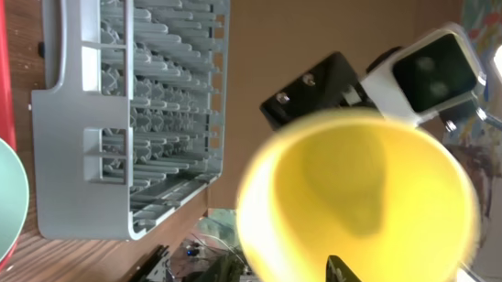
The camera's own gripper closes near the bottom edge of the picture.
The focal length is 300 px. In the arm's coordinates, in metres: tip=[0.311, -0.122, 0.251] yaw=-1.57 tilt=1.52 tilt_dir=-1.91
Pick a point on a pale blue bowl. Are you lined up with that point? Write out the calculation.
Pale blue bowl: at (7, 177)
Going straight down, the gripper lands: left of the image
Error right in the image ≈ 0.105 m
Error up in the image ≈ -0.091 m
Image right, in the arm's axes = (cos(yaw), sin(yaw)) = (cos(-1.57), sin(-1.57)) = (0.001, -1.000)
Image up, in the arm's axes = (-sin(yaw), cos(yaw)) = (1.000, 0.001)
Move = error right × image right + error up × image up = 0.105 × (0.001, -1.000) + (-0.091) × (1.000, 0.001) = (-0.091, -0.105) m
Target = tip + move = (0.311, -0.122) + (-0.091, -0.105) = (0.220, -0.227) m
Distance to move = √((-0.091)² + (-0.105)²) = 0.139 m
Lined up (within 0.02 m)? 0.139 ≥ 0.02, so no
